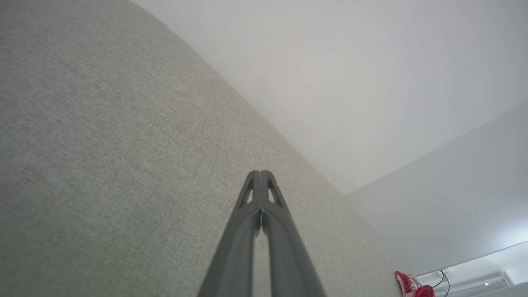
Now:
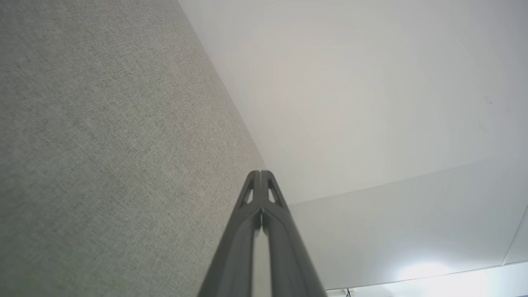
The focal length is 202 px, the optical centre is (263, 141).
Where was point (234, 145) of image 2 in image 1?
[269, 150]
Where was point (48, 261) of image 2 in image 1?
[141, 278]
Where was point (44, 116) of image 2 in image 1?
[111, 169]
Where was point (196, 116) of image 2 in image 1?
[227, 134]
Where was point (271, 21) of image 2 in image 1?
[270, 25]
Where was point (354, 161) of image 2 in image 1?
[403, 129]
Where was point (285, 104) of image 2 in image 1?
[309, 97]
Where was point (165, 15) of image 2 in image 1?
[177, 58]
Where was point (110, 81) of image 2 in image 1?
[151, 128]
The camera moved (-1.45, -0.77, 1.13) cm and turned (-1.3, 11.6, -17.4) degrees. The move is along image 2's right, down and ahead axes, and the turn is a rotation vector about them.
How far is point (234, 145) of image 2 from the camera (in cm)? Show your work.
In image 1: (269, 150)
Lens distortion: small
Without the rotation = (269, 150) rotated by (1.3, -11.6, 17.4) degrees = (226, 141)
Shift in x = 226 - 234 = -8 px, too small to triangulate
Estimated depth: about 33.3 cm
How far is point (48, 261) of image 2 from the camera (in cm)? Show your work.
In image 1: (141, 278)
Lens distortion: too large to triangulate
Estimated depth: about 10.1 cm
